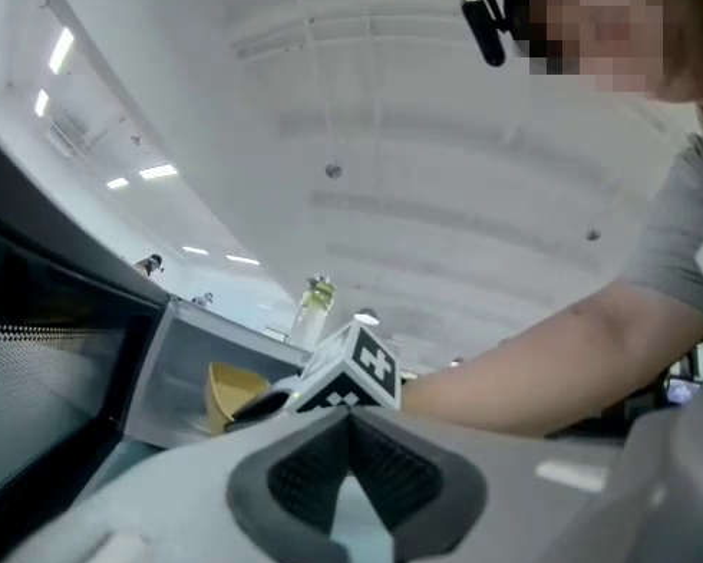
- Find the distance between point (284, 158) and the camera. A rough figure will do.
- approx. 311 centimetres
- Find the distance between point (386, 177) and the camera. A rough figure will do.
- approx. 323 centimetres
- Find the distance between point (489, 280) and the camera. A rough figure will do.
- approx. 434 centimetres
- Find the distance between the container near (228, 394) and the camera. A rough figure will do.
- approx. 31 centimetres
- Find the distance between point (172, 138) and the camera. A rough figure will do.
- approx. 149 centimetres
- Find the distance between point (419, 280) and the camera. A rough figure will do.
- approx. 502 centimetres
